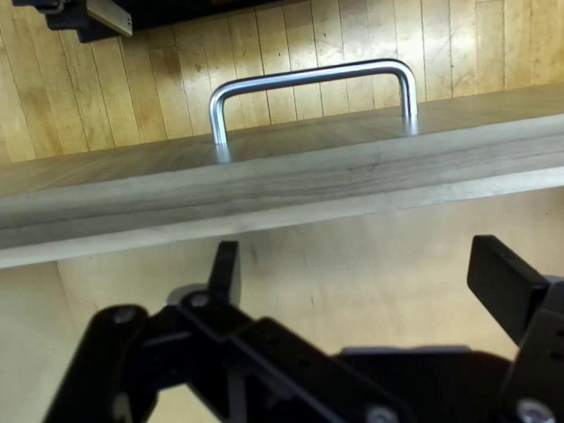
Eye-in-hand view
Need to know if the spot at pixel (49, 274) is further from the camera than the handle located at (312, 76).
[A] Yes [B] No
[A]
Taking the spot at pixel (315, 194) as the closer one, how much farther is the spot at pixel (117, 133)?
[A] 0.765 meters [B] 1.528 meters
[A]
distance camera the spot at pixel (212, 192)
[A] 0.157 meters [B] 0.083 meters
[A]
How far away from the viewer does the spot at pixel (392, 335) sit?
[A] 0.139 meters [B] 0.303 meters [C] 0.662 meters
[B]
